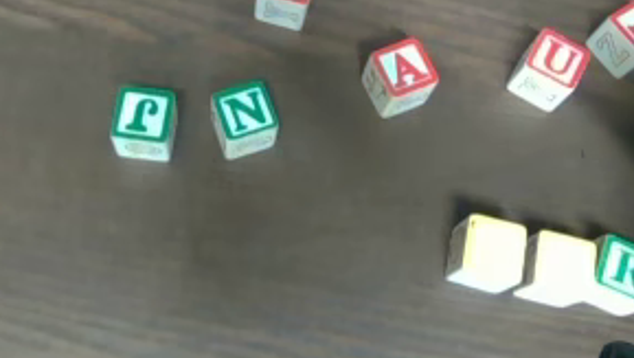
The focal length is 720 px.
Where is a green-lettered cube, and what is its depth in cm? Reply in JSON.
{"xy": [148, 113], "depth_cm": 37.4}
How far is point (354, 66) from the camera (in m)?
0.424
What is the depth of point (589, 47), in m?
0.435
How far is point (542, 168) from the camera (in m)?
0.406
